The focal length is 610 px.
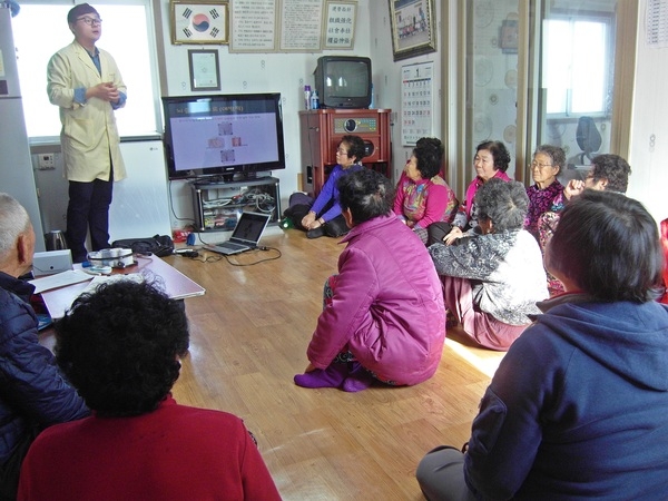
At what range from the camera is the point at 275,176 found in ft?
19.3

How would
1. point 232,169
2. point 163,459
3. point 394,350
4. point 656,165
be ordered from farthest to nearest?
point 232,169 → point 656,165 → point 394,350 → point 163,459

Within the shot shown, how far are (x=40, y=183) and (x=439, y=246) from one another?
3506mm

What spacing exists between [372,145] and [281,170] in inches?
36.6

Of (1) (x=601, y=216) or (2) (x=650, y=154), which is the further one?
(2) (x=650, y=154)

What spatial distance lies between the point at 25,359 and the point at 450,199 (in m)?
3.50

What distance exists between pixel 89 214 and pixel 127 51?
162 centimetres

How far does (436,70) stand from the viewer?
4.90 m

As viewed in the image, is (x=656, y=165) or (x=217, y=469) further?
(x=656, y=165)

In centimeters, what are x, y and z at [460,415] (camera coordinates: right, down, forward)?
(45, 59, 215)

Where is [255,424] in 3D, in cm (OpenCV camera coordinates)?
(-28, 61, 213)

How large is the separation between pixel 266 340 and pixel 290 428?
2.79 ft

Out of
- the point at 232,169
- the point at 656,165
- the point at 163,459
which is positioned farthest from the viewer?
the point at 232,169

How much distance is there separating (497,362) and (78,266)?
1.97 metres

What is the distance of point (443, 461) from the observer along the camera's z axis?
164 centimetres

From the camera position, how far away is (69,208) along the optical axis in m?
4.32

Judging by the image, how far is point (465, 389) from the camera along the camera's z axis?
236cm

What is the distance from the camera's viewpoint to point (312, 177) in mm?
5727

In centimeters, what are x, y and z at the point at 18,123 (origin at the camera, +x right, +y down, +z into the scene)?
(-209, -85, 403)

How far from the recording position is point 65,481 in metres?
0.85

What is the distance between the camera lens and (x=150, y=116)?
5.37 meters

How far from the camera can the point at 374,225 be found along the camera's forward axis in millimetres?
2232

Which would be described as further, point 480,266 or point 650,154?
point 650,154
